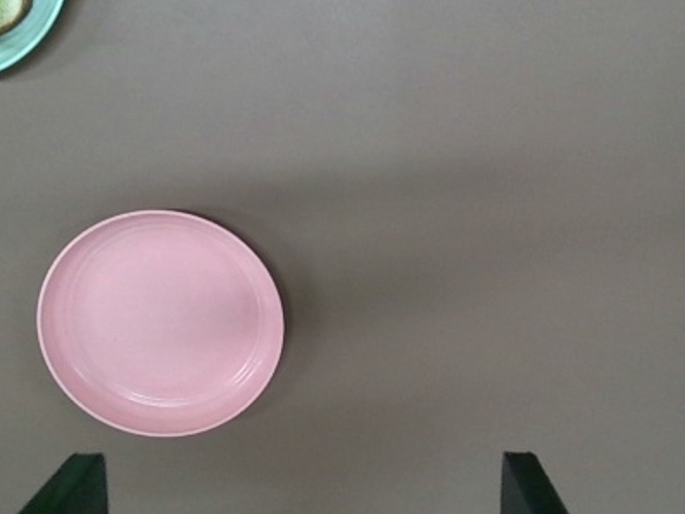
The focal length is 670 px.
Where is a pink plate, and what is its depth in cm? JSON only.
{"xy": [161, 326], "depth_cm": 56.8}
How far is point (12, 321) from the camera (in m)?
0.56
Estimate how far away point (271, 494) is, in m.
0.61
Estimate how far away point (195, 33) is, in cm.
51.8
